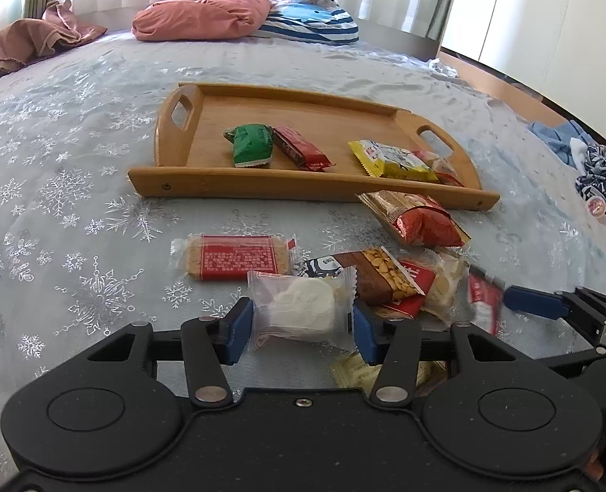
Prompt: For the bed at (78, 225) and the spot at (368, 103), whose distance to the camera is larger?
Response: the spot at (368, 103)

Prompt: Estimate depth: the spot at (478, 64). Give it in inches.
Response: ~43.9 inches

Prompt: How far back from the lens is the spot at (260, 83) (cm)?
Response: ~47.6 centimeters

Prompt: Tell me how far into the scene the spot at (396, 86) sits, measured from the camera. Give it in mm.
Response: ~682 millimeters

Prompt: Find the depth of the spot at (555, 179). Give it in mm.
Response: ~481 millimeters

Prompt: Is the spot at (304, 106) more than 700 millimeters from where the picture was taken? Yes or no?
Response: no

